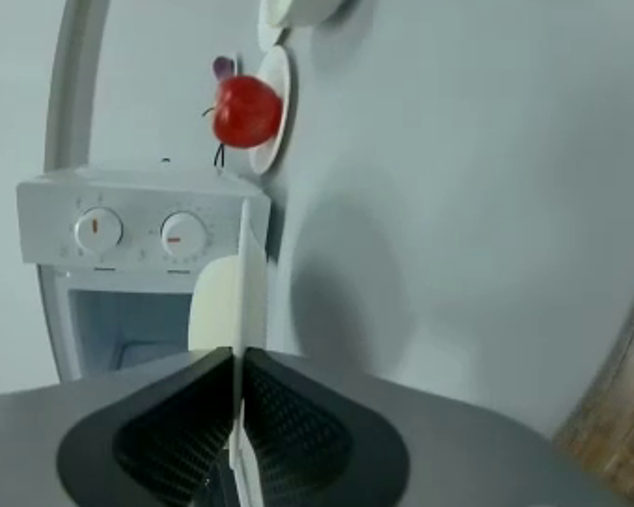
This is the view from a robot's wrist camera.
If you measured straight from the surface at (211, 53) to the surface at (62, 38) with a ruler, what would you get? Reply in plain English.
Answer:
A straight line from the surface at (211, 53) to the surface at (62, 38) would be 71.2 cm long.
Depth ordering question: the surface at (385, 17) in front of the surface at (68, 330) relative to the camera?
Answer:
yes
Give the 3D distance separating the surface at (278, 336) and the surface at (461, 267). Reply in plain English.
Answer:
The actual distance between the surface at (278, 336) and the surface at (461, 267) is close to 20.9 cm.
What's the distance between the surface at (385, 17) and the surface at (68, 330)? Reply in plain English.
Answer:
The Euclidean distance from the surface at (385, 17) to the surface at (68, 330) measures 42.0 cm.
Is it the case that the surface at (62, 38) is closer to the camera than the surface at (278, 336)?
Answer:
no
What's the depth of the surface at (211, 53) in this frame? Reply in plain English.
Answer:
The distance between the camera and the surface at (211, 53) comes out to 108.0 cm.
Depth estimate for the surface at (461, 267), please. Reply in plain English.
Answer:
The surface at (461, 267) is at a depth of 11.3 cm.
Need depth of the surface at (2, 77) from the camera. Reply in plain English.
Answer:
The camera sees the surface at (2, 77) at a depth of 56.6 cm.
